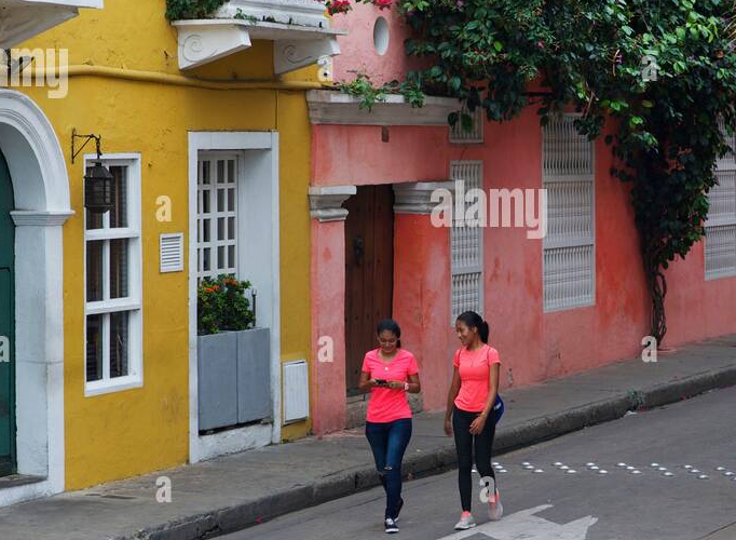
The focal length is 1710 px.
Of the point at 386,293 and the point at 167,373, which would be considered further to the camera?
the point at 386,293

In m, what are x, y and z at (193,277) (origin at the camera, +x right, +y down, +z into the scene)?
(-1.52, 0.06, 15.09)

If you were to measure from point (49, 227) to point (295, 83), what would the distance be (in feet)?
11.5

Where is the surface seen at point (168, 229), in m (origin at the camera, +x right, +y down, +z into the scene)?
(-1.69, -0.34, 14.70)

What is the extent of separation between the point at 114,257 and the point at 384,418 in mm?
3090

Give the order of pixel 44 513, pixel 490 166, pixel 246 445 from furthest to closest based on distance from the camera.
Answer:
pixel 490 166, pixel 246 445, pixel 44 513

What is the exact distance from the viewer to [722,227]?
2471cm

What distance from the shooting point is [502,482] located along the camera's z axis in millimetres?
14708

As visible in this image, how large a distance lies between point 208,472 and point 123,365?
1.15 meters

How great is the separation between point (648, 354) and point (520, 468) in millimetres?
7236

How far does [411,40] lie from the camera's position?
17858 mm

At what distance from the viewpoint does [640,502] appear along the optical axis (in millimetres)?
13602

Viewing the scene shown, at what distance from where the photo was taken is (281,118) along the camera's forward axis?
16011 mm

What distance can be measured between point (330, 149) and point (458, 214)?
7.93ft

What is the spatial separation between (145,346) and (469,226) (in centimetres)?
551

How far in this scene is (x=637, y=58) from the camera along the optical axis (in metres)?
18.7

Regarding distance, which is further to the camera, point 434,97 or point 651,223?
point 651,223

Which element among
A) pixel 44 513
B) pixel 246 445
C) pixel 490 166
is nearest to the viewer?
pixel 44 513

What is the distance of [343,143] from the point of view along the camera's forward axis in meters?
16.9

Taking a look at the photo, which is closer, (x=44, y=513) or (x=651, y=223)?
(x=44, y=513)

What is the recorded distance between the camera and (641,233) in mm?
22330

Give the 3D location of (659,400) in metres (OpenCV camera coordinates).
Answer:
(3.37, 1.51, 19.60)

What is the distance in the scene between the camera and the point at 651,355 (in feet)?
73.1
